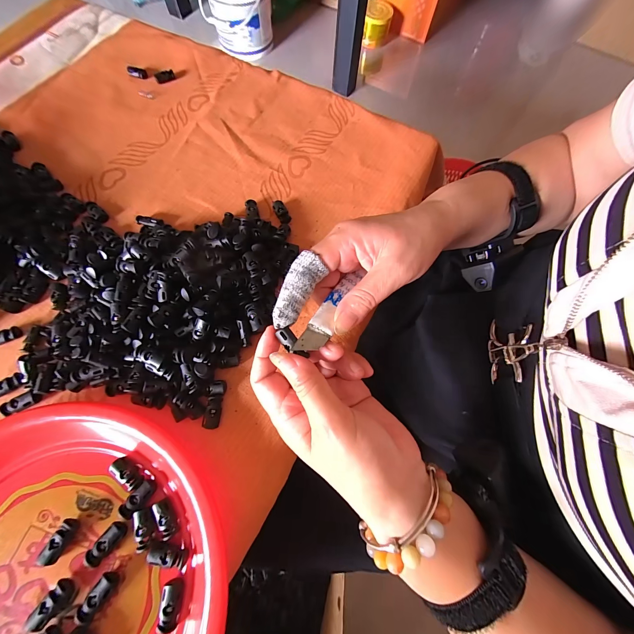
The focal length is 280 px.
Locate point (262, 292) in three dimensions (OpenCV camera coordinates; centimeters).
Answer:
(-5.4, -2.4, 27.1)

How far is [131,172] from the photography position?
1.107 ft

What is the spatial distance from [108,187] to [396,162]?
1.166ft

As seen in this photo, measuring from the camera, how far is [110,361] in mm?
238

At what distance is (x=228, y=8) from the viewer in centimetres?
100.7

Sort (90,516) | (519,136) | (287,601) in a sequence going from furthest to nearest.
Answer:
(519,136) > (287,601) > (90,516)

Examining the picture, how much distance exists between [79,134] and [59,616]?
0.49m

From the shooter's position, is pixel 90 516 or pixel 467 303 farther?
pixel 467 303

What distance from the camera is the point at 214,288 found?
258 millimetres

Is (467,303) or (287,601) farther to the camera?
(287,601)

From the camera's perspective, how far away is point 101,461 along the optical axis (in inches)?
9.18

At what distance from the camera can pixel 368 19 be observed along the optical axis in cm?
113.9

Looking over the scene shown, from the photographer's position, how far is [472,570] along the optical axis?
0.16m

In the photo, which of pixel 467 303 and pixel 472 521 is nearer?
pixel 472 521

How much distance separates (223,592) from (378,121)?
1.687 ft

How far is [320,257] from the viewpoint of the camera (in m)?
0.18

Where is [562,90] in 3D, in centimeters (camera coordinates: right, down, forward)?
(125.9, -116.7, 141.3)

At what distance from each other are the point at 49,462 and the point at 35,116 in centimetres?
43.2

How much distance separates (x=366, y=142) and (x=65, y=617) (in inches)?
21.16

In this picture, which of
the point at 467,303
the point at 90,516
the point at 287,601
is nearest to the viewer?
the point at 90,516

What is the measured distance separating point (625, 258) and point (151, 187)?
418 millimetres

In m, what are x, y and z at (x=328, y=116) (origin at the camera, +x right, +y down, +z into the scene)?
(0.016, -0.274, 0.376)

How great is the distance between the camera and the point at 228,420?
0.24m
